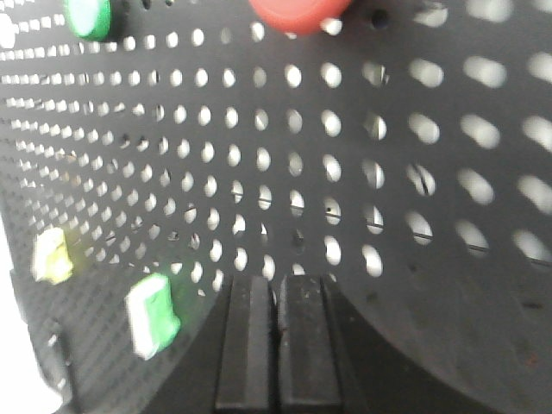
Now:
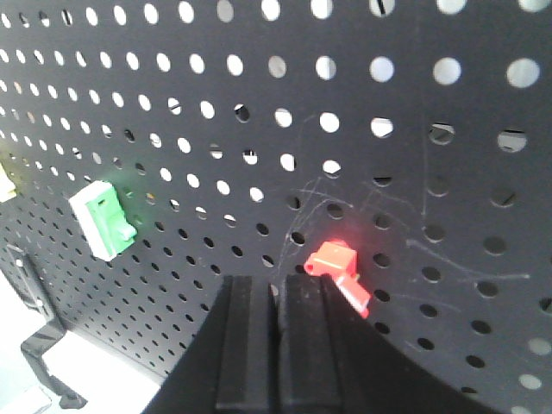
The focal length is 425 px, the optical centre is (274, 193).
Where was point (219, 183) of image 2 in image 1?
hidden
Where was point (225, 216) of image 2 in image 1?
hidden
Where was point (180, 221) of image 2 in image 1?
hidden
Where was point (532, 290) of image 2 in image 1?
out of view
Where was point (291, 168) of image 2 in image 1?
hidden
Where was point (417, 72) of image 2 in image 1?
[445, 234]
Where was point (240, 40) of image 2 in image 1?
[293, 185]
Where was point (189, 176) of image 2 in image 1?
hidden
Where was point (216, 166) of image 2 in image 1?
hidden
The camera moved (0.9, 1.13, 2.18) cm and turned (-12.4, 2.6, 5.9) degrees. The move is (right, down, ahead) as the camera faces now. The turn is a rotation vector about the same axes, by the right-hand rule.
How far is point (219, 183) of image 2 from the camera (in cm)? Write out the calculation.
Same point in image 1: hidden, so can't triangulate
Depth by eye ~ 18.0 cm
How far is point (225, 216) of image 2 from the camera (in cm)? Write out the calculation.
Same point in image 1: hidden, so can't triangulate
Depth by eye ~ 18.9 cm
